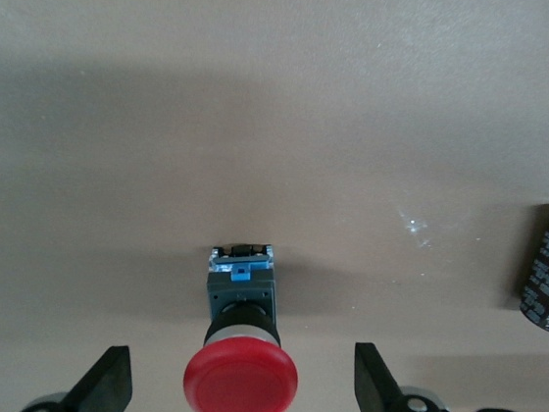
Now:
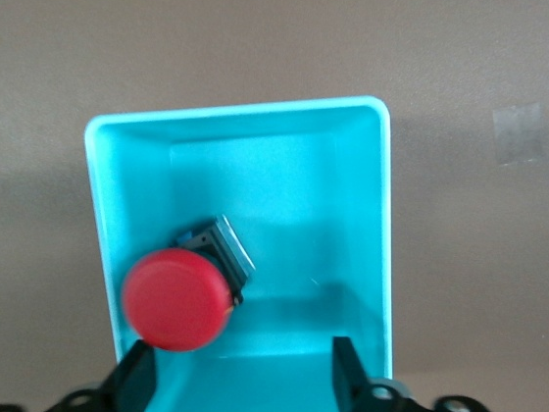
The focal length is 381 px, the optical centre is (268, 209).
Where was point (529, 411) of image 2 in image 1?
[36, 214]
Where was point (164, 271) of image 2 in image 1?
moved
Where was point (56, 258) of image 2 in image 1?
out of view
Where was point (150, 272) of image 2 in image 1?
moved
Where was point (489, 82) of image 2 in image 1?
out of view
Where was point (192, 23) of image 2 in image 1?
out of view
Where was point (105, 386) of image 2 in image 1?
on the gripper
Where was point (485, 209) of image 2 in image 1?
out of view
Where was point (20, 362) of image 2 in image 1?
out of view
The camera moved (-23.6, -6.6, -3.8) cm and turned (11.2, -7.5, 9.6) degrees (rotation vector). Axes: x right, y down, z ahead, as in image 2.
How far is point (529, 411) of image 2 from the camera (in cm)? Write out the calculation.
Match in image 1: (36, 214)
Lens distortion: small
Without the rotation = (36, 214) rotated by (-11.2, 7.5, -9.6) degrees = (104, 320)
Disparity in x = 104 − 529 = -425 px
Pixels from centre = 104 − 268 = -164 px
Depth = (focal length × move right − pixels from centre × move ahead) / disparity = (381 × (-23.6) − (-164) × (-3.8)) / (-425) = (-8991.6 − 623.2) / (-425) = -9614.8 / (-425) = 22.6 cm
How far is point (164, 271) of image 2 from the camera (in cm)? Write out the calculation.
Match in image 1: it moved, so can't triangulate
Estimated depth ≈ 13.2 cm
